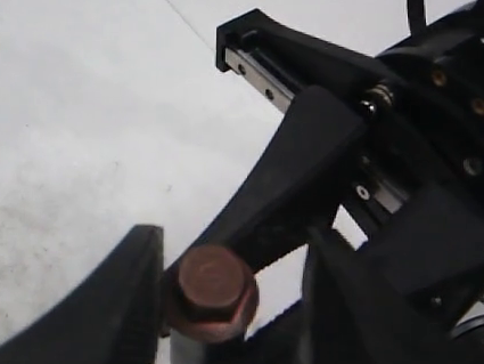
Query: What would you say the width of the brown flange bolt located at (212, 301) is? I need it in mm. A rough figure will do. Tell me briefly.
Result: 18 millimetres wide.
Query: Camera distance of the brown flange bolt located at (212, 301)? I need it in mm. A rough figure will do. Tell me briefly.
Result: It's roughly 111 millimetres from the lens.
